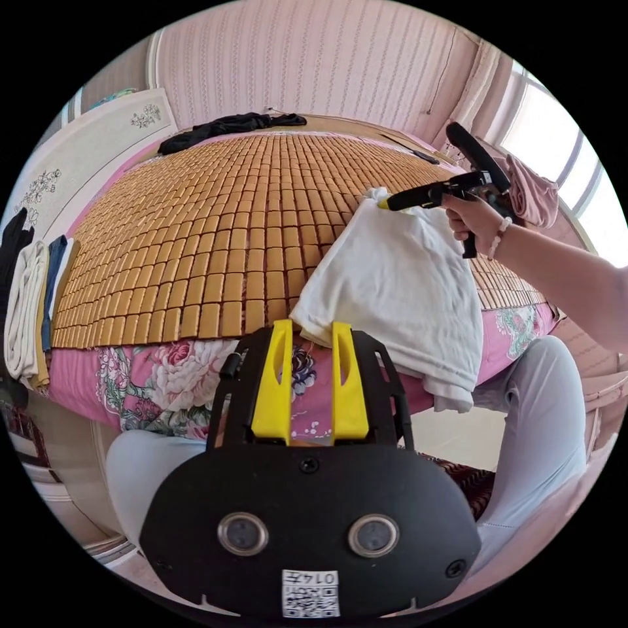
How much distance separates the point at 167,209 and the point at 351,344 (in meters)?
0.453

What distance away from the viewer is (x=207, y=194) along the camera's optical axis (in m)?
0.301

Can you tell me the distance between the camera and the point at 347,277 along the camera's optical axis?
215 mm

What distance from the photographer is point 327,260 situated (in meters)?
0.217

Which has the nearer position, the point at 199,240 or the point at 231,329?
the point at 231,329

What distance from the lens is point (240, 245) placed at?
0.784 ft

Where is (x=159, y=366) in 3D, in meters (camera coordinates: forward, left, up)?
(0.162, 0.181, -0.053)

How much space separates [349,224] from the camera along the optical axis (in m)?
0.254

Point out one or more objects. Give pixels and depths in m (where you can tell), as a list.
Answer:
- pink floral sheet (163,373): 0.161 m
- white short sleeve (399,288)
- bamboo mat (216,216): 0.260 m
- black garment (222,125)

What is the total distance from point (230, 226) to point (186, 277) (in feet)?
0.347

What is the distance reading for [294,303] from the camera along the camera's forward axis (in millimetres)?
212

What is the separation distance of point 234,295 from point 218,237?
0.113 meters

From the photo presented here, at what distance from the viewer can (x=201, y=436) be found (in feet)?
0.512

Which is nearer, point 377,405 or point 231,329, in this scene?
point 377,405

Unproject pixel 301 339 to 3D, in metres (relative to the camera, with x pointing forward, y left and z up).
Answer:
(0.196, 0.016, -0.021)

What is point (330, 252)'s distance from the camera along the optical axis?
0.730 ft
